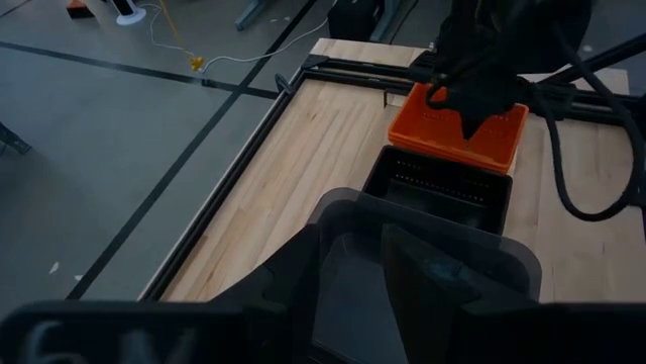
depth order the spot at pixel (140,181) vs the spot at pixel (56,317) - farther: spot at pixel (140,181)
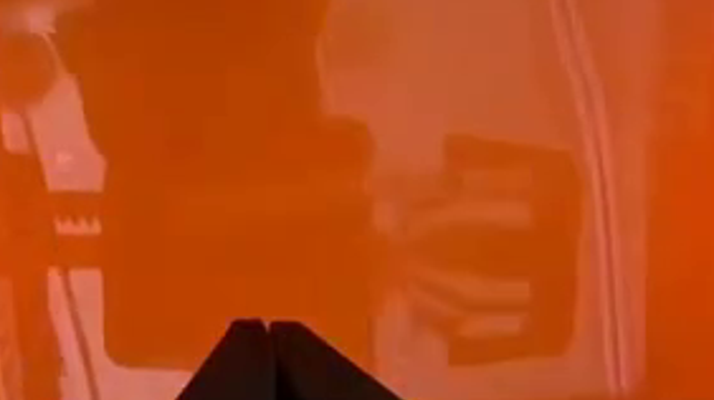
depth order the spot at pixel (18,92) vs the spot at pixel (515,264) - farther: spot at pixel (515,264)
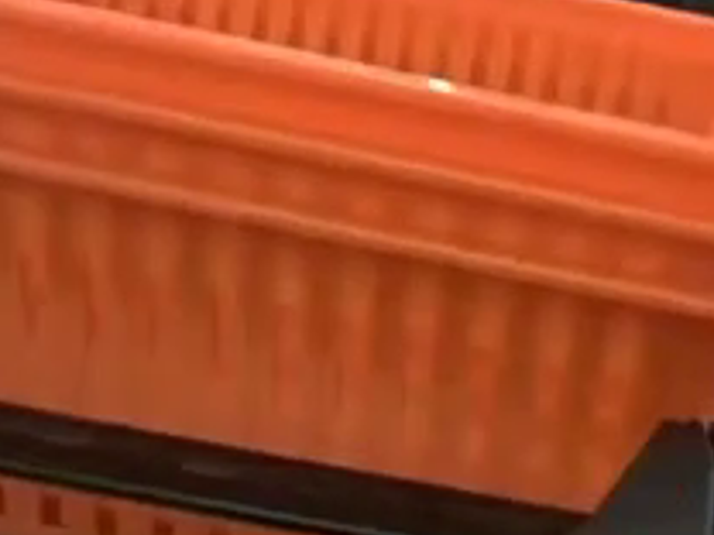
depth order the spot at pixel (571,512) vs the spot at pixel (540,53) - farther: spot at pixel (540,53)
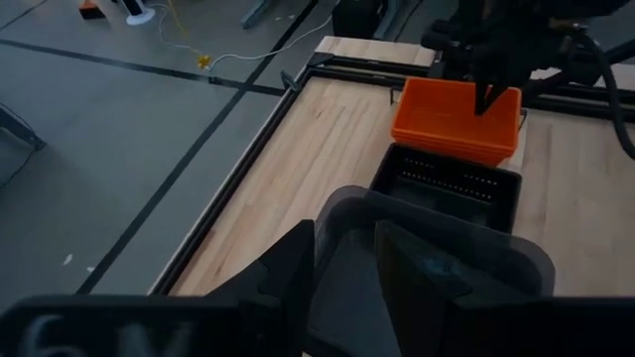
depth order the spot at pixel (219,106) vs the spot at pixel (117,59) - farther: spot at pixel (117,59)
